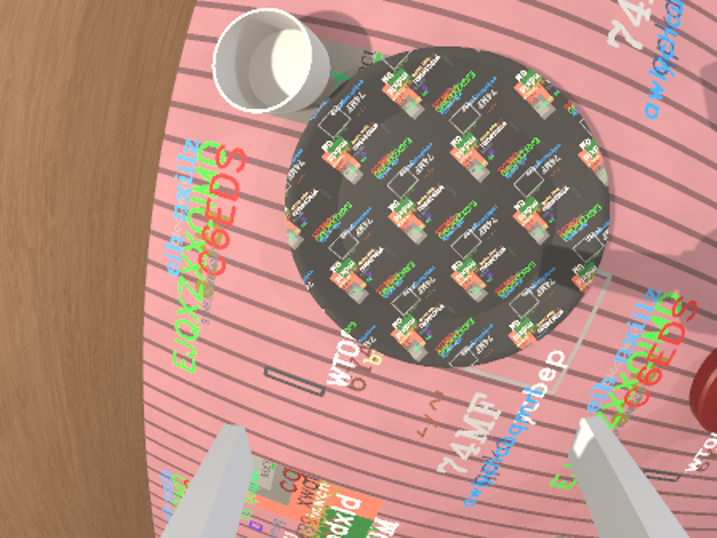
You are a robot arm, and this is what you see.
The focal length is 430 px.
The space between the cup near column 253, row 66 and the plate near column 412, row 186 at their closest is 0.7 centimeters.
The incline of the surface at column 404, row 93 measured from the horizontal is 20°.
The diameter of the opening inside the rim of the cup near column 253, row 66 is 5.7 centimeters.
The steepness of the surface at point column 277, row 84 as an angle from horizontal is 0°.
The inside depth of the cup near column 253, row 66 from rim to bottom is 4.2 centimeters.
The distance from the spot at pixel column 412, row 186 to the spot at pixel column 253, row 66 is 13.1 centimeters.
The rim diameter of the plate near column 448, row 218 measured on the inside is 19.7 centimeters.
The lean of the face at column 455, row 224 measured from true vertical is 90°.
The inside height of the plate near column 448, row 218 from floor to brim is 1.1 centimeters.
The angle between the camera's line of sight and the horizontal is 69°.
